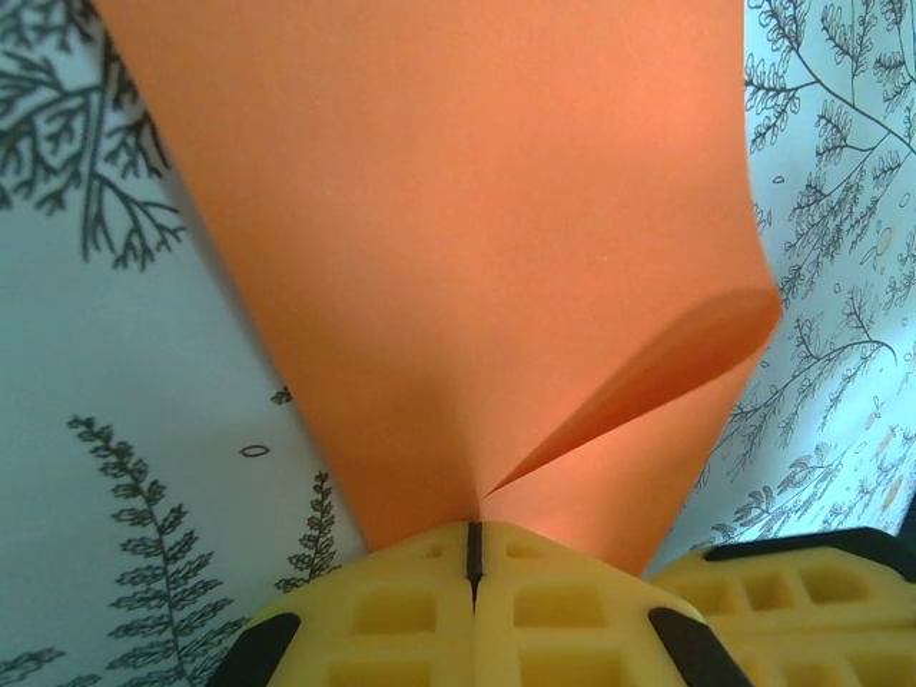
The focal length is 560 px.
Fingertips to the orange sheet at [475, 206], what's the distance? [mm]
Roughly 56 mm
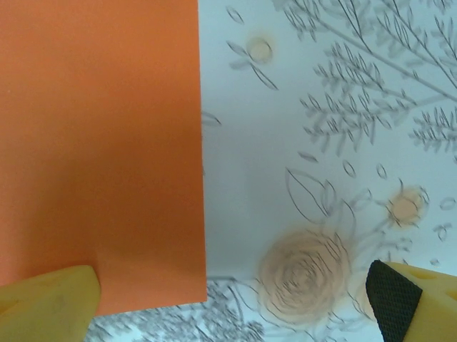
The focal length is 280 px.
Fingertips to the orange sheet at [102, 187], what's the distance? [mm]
Roughly 52 mm
